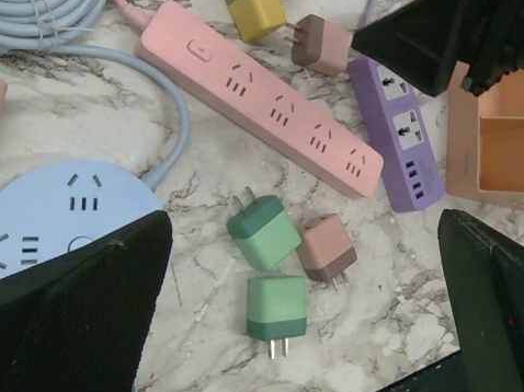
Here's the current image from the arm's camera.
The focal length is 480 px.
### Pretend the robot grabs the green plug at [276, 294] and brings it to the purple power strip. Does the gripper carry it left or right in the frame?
right

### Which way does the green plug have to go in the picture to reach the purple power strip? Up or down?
up

